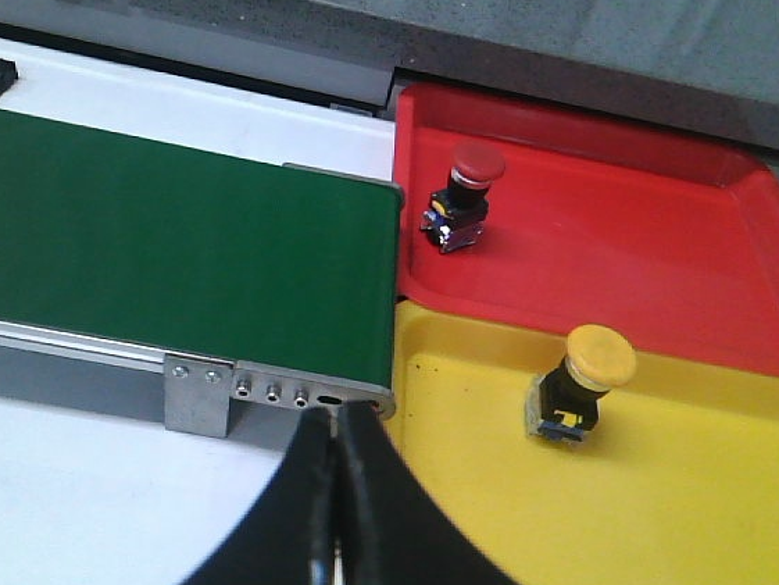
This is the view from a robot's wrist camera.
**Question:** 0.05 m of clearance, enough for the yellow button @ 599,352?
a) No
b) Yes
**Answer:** b

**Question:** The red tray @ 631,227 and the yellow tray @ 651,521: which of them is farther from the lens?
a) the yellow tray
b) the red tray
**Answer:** b

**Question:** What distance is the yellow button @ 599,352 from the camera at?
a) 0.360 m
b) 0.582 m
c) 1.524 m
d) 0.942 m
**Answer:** a

